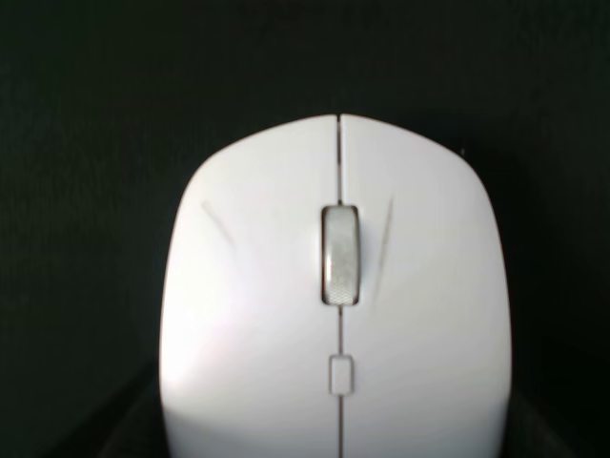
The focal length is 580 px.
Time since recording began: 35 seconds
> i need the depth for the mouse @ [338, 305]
Roughly 9.0 cm
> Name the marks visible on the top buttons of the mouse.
Thin grey streaks
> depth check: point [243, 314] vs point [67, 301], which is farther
Point [67, 301]
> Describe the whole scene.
A white computer mouse is seen from above against a plain, very dark background. It has a grey scroll wheel in the middle and a small button below it. The lower end of the mouse runs out of the frame.
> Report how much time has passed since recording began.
35 seconds have passed since recording began.
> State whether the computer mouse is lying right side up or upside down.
Right side up
